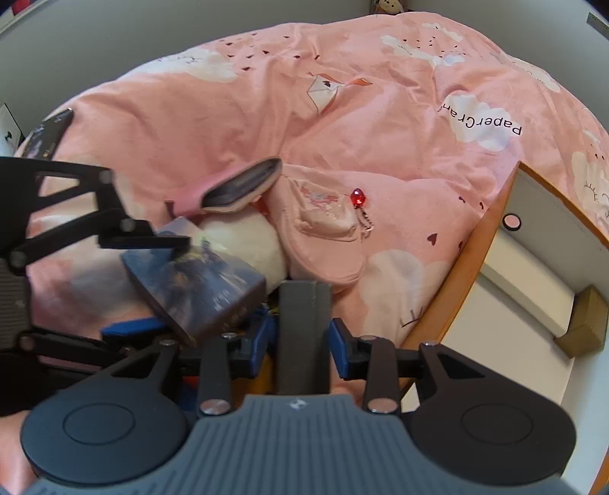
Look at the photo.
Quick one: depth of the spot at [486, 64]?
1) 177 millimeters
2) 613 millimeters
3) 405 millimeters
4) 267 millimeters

3)

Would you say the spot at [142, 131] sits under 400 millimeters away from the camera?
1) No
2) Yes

2)

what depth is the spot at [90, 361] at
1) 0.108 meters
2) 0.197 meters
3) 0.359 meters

1)

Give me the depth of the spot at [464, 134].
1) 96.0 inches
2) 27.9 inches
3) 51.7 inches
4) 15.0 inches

4)

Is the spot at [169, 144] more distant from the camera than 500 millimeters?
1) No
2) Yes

1)

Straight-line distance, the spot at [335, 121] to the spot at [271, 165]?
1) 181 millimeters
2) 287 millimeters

1)

